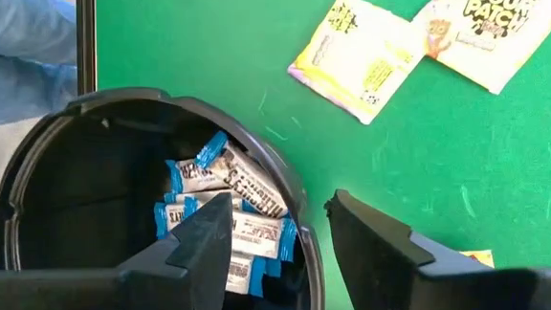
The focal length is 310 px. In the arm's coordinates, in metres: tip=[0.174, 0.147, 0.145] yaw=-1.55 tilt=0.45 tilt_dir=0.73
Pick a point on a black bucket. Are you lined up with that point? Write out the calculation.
Black bucket: at (84, 184)
Spot straight below the gripper: (292, 196)
Offset right in the image ≈ -0.157 m
Offset up in the image ≈ -0.009 m, after correcting for the viewing angle (in raw pixels, the point is above the landing spot)
Image right, in the arm's axes = (cos(yaw), sin(yaw)) = (cos(-1.55), sin(-1.55)) = (0.021, -1.000)
Image up, in the arm's axes = (-sin(yaw), cos(yaw)) = (1.000, 0.021)
Move = offset right × image right + offset up × image up = -0.157 × (0.021, -1.000) + (-0.009) × (1.000, 0.021) = (-0.012, 0.157) m
Target = tip + move = (0.174, 0.147) + (-0.012, 0.157) = (0.162, 0.304) m
Distance to move = √((-0.012)² + 0.157²) = 0.157 m
Lined up (within 0.02 m)? 0.157 ≥ 0.02, so no
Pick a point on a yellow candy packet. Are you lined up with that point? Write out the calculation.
Yellow candy packet: at (359, 58)
Spot straight below the gripper: (292, 196)
Offset right in the image ≈ 0.027 m
Offset up in the image ≈ 0.085 m
Image right, in the arm's axes = (cos(yaw), sin(yaw)) = (cos(-1.55), sin(-1.55)) = (0.021, -1.000)
Image up, in the arm's axes = (-sin(yaw), cos(yaw)) = (1.000, 0.021)
Move = offset right × image right + offset up × image up = 0.027 × (0.021, -1.000) + 0.085 × (1.000, 0.021) = (0.086, -0.025) m
Target = tip + move = (0.174, 0.147) + (0.086, -0.025) = (0.260, 0.122) m
Distance to move = √(0.086² + (-0.025)²) = 0.090 m
Lined up (within 0.02 m)? 0.090 ≥ 0.02, so no
